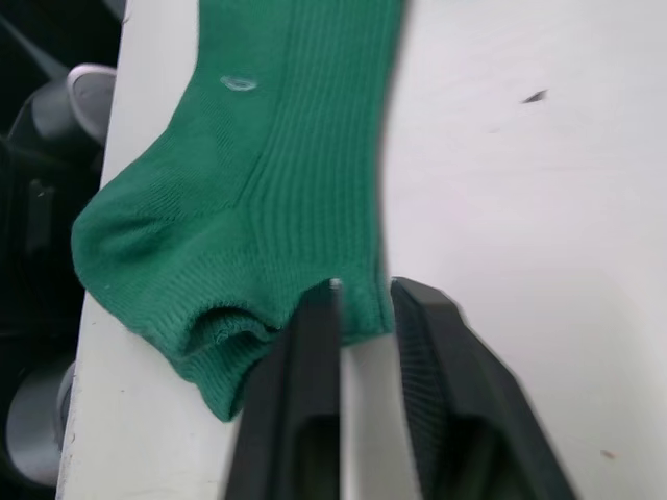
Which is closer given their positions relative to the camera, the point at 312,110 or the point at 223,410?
the point at 223,410

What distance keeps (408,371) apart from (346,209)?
5.9cm

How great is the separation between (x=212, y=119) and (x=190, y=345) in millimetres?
87

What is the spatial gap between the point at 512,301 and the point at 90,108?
0.33m

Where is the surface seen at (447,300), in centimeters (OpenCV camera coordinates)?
(2.3, 1.1, 8.1)

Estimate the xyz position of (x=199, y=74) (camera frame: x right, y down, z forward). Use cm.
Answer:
(-5.3, -6.9, 16.3)

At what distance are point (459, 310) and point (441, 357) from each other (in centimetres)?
1.3

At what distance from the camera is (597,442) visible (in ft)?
0.34

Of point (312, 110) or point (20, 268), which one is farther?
point (20, 268)

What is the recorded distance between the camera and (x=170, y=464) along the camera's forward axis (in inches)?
4.93

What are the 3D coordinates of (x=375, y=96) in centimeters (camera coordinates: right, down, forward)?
(1.5, -5.2, 14.1)

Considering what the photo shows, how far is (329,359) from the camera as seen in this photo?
0.221 feet

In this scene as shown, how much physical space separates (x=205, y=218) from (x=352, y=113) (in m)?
0.06

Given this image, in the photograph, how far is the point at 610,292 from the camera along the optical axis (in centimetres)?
11.6

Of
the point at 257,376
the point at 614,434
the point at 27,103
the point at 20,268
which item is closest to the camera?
the point at 257,376

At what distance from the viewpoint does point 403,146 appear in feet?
0.46

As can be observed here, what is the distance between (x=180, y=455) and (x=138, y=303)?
0.05 m

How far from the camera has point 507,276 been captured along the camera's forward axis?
0.395 ft

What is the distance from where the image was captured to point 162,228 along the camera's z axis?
12.9 centimetres

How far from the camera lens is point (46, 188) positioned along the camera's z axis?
0.871ft

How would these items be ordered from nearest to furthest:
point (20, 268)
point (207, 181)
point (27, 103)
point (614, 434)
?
point (614, 434)
point (207, 181)
point (20, 268)
point (27, 103)

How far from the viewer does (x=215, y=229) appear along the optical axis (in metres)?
0.13

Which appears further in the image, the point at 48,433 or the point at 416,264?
the point at 48,433
